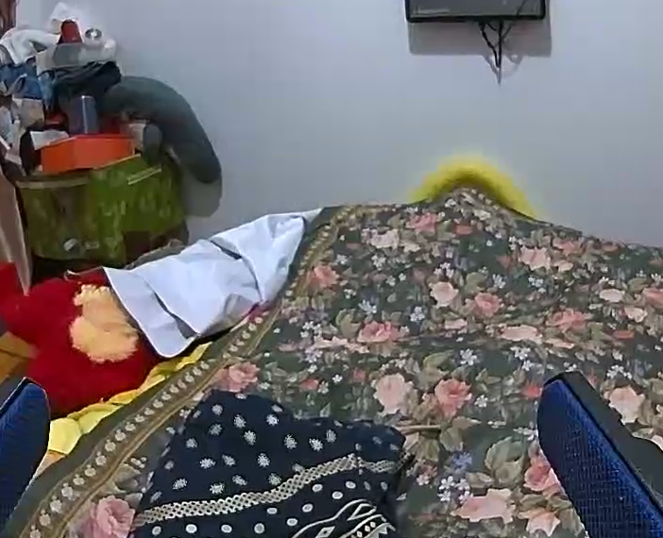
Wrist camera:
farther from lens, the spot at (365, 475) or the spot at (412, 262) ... the spot at (412, 262)
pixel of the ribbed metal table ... ribbed metal table not found
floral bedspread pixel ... (523, 325)
